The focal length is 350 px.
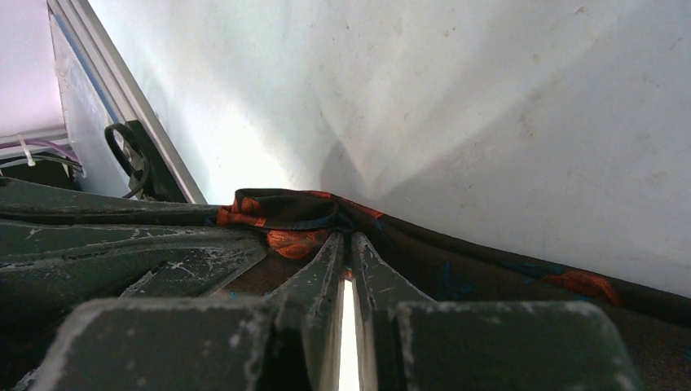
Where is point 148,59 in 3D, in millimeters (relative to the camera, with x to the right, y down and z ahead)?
(-144, -98, 250)

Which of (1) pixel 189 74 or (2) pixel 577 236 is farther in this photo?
(1) pixel 189 74

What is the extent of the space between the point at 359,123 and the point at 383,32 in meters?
0.034

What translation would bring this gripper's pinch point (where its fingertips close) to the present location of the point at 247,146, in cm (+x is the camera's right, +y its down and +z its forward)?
(-5.6, -4.6, 4.7)

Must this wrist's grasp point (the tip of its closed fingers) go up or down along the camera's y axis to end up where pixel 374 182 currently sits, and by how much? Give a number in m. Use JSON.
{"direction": "up", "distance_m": 0.023}

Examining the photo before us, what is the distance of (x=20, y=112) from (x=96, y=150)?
15.8 cm

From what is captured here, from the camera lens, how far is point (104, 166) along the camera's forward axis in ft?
1.414

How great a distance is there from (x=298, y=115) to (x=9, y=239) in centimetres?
10.6

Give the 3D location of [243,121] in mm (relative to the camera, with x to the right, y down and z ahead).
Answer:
(-58, -41, 192)

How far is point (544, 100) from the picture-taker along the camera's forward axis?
0.091 meters

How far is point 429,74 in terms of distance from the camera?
11.1cm

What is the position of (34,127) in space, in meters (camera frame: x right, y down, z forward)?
(-0.457, -0.100, 0.504)

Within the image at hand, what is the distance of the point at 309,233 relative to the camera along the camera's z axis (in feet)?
0.456

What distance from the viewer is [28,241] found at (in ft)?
0.295

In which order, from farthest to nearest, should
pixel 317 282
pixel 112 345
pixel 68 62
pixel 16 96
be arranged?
pixel 16 96 > pixel 68 62 > pixel 317 282 > pixel 112 345

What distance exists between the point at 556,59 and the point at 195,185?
24.6cm

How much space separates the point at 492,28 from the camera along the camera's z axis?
9.4cm

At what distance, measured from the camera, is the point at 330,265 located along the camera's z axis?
4.01 inches

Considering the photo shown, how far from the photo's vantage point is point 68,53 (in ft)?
1.253

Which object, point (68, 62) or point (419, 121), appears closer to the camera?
point (419, 121)

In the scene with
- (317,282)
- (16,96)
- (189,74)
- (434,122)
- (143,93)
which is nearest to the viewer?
(317,282)

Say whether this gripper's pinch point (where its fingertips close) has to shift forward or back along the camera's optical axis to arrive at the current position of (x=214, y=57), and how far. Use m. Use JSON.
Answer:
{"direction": "forward", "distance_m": 0.042}

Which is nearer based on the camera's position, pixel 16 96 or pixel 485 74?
pixel 485 74

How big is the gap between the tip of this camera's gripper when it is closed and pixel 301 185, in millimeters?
40

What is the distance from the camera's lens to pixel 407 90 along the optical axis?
118 mm

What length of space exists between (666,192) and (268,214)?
119mm
